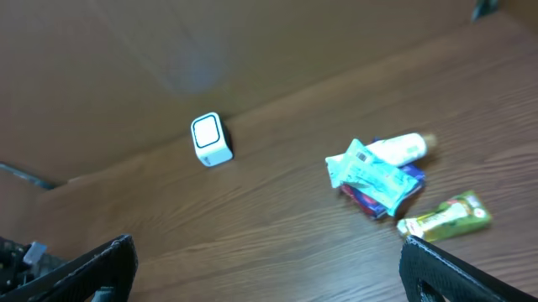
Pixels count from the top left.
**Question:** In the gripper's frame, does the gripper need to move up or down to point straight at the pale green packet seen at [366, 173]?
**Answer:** Down.

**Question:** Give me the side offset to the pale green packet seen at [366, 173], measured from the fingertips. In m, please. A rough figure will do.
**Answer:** 0.18 meters right.

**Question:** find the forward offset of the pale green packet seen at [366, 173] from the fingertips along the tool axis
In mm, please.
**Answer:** Roughly 360 millimeters.

